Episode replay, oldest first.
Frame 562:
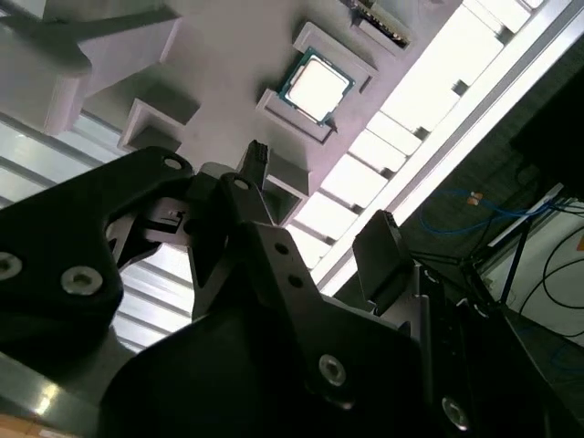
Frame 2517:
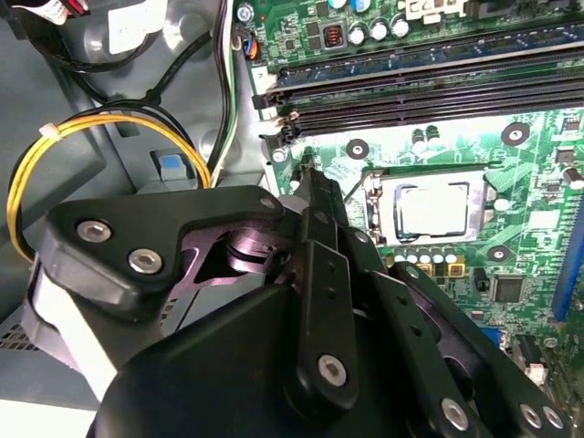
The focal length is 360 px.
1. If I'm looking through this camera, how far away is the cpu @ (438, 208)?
About 7.6 inches.
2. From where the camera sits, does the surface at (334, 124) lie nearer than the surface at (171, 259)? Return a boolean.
False
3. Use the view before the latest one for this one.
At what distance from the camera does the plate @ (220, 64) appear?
About 9.5 inches.
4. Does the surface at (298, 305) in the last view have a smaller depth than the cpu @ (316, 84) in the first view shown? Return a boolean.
True
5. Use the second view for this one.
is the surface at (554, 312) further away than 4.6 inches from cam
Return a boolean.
True
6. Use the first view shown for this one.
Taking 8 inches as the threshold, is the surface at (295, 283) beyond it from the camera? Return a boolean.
False
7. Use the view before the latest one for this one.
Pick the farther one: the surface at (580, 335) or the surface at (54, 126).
The surface at (580, 335).
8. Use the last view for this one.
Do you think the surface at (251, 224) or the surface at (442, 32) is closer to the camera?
The surface at (251, 224).
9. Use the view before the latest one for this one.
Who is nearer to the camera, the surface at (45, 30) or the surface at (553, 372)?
The surface at (45, 30).
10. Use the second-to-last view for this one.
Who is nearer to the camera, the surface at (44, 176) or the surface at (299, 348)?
The surface at (299, 348).
